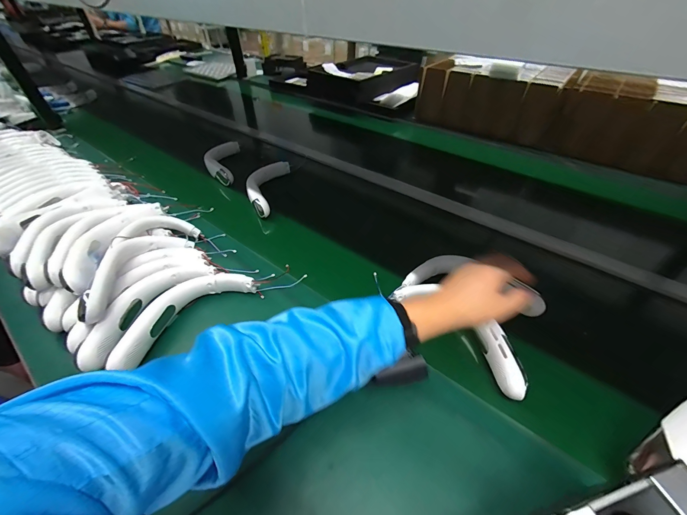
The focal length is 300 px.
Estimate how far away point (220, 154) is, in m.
0.891
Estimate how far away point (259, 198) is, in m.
0.782
